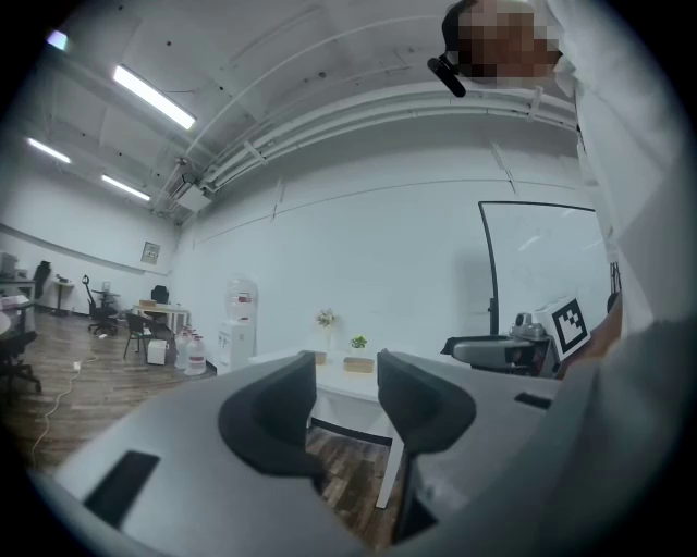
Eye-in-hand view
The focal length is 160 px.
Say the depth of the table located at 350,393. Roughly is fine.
Close to 0.56 m.
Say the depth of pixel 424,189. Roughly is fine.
Close to 1.29 m.
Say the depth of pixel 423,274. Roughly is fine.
Close to 1.15 m.
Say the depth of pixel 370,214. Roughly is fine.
Close to 1.42 m.
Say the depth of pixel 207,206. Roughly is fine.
Close to 3.09 m.
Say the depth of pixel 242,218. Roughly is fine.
Close to 2.21 m.
